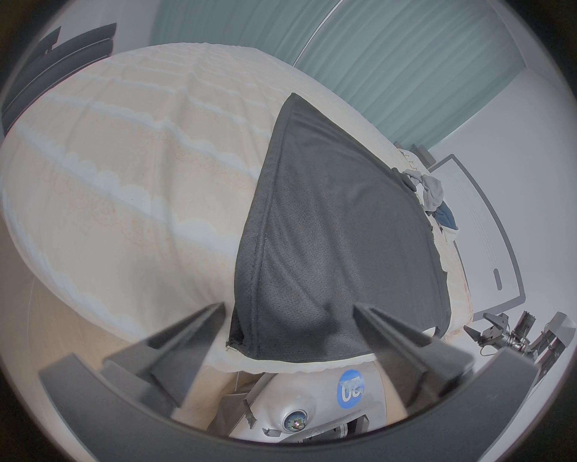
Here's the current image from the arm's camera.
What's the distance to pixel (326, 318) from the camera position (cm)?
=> I'd estimate 11.2 cm.
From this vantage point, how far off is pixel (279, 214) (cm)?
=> Somewhere near 13.3 cm.
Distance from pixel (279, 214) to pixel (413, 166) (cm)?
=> About 152.2 cm, straight-line.
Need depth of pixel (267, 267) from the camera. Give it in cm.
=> Its depth is about 10.6 cm.
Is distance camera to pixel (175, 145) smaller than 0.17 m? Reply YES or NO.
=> YES
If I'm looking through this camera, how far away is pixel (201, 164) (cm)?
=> Depth: 11.4 cm.
